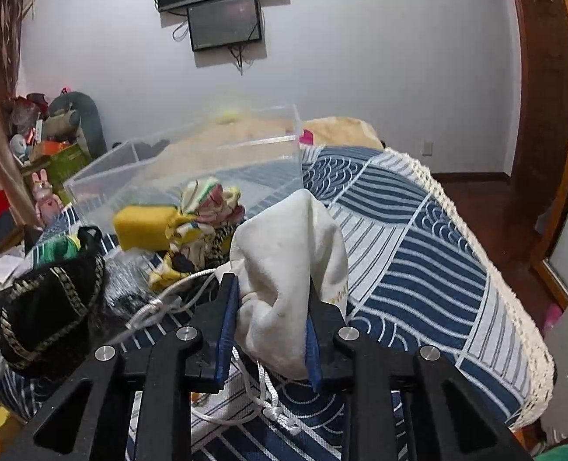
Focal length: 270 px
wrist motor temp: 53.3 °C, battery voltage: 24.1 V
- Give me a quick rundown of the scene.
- It's an indoor room with a bed under a navy and white patterned cover with a pale fringed edge. A clear plastic bin and a jumble of fabric items and bags sit on it. Behind it is a plain light wall with a dark screen mounted up high.
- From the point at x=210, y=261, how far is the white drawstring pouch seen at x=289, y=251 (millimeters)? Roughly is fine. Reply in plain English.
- Measured in 3D, the distance from the point at x=210, y=261 to the white drawstring pouch seen at x=289, y=251 is 82 mm.
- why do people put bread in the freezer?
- Freezing slows mold and staling, so the bread keeps much longer.
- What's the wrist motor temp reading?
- The wrist motor is at 53.3 °C.
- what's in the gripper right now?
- A white cloth pouch with drawstrings
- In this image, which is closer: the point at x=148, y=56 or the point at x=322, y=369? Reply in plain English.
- Between the point at x=148, y=56 and the point at x=322, y=369, the one closer to the camera is the point at x=322, y=369.
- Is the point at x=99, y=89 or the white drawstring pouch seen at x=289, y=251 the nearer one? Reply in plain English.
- Of the point at x=99, y=89 and the white drawstring pouch seen at x=289, y=251, the shallower in depth is the white drawstring pouch seen at x=289, y=251.
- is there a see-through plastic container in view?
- Yes, there is.
